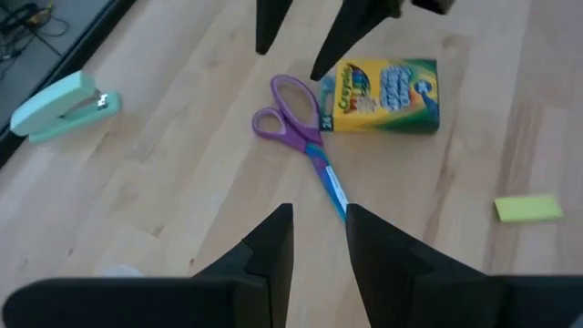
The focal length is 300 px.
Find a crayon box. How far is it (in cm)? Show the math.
Position in the image: (381, 90)
Endpoints: (321, 96), (437, 96)
Size in pixels = 437 - 321 = 116 px
True size: about 11.7 cm
Distance = focal length * true size / size in pixels = 300 * 11.7 / 116 = 30.3 cm
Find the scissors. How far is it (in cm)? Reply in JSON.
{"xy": [298, 135], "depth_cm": 30.4}
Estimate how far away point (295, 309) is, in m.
0.245
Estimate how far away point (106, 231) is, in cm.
30.5
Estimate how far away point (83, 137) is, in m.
0.366
